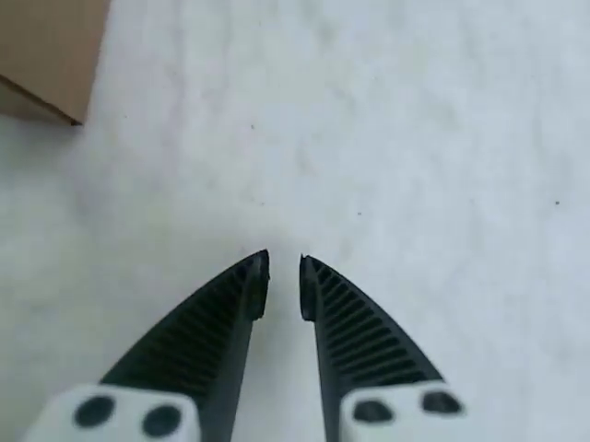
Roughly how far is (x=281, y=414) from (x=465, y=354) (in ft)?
0.231

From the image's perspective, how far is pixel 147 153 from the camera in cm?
15.8

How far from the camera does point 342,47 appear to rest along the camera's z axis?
16.4 cm

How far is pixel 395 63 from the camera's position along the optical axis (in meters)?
0.164

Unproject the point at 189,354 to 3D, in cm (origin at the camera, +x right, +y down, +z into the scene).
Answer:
(-2.6, 3.1, 9.7)

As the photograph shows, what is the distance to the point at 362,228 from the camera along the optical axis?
0.158 m

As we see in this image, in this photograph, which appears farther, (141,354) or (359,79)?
(359,79)

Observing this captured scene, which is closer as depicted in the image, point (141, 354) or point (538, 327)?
point (141, 354)

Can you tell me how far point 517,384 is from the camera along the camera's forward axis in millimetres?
154

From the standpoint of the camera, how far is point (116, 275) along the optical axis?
0.153 metres

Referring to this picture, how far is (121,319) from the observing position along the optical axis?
15.1cm

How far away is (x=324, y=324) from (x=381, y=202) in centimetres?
7.2

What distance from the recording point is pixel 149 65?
0.530 feet

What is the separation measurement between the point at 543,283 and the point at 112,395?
14.8cm

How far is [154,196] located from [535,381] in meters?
0.157

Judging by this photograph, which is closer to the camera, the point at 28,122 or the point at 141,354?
the point at 141,354

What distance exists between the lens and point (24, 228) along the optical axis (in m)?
0.153

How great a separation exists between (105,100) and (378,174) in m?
0.108

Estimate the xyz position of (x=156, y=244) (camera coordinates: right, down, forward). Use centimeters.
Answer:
(-5.5, 0.9, 15.5)

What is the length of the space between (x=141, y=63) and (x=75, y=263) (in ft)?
0.262

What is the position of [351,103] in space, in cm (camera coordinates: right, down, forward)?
(1.9, -4.6, 16.3)
